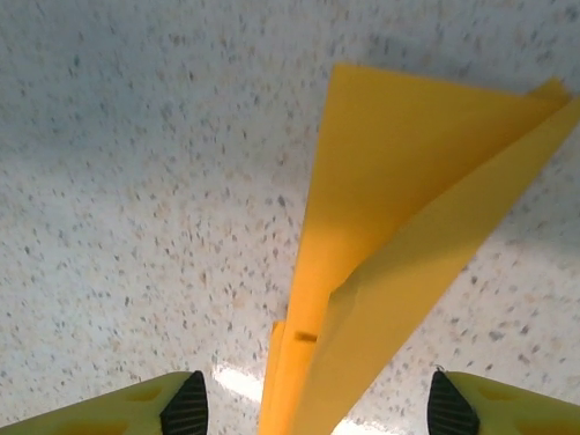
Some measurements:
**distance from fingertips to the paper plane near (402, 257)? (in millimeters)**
75 mm

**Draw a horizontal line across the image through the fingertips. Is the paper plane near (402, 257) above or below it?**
above

